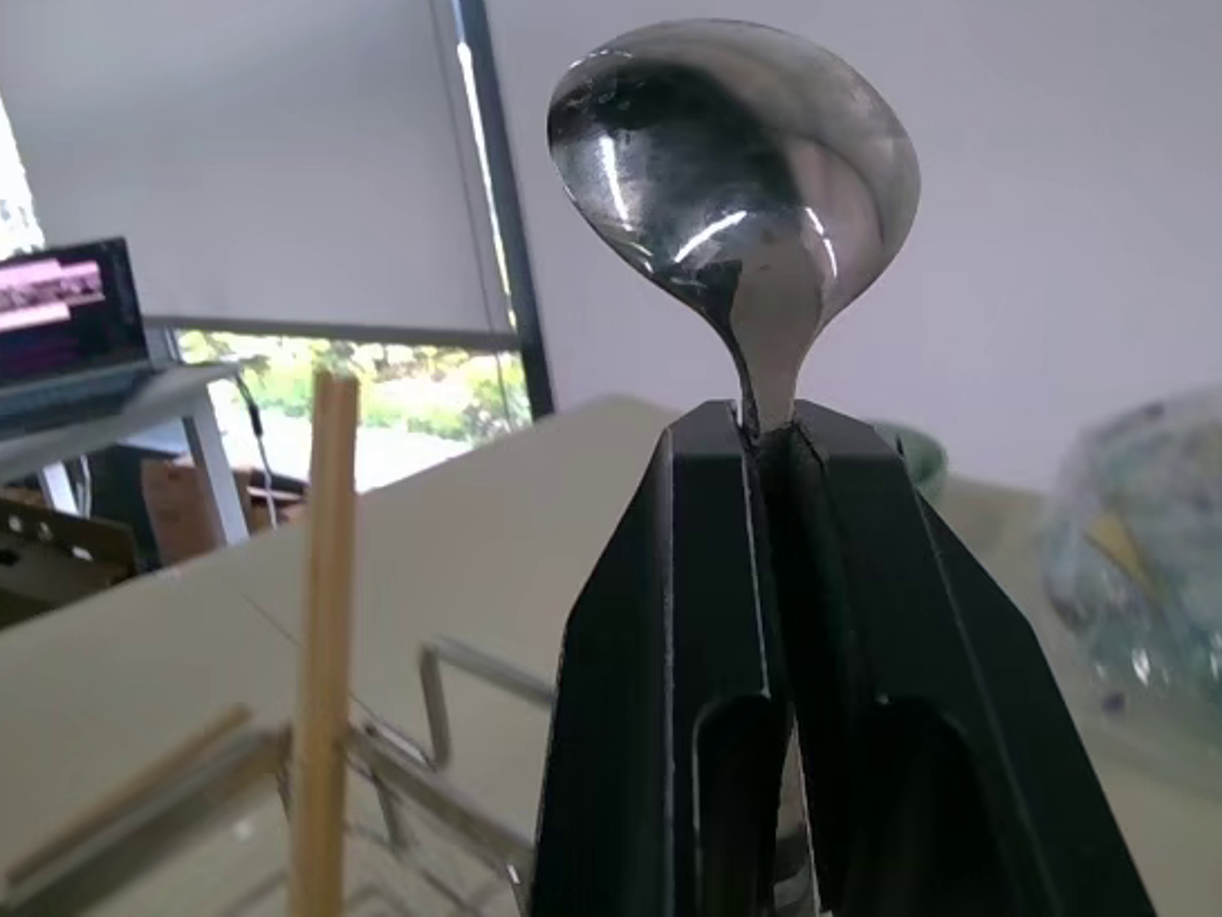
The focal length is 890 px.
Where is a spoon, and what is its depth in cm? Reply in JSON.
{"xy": [736, 178], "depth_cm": 9.9}
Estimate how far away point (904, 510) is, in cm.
7.2
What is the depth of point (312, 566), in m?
0.208
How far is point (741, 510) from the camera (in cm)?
7.2
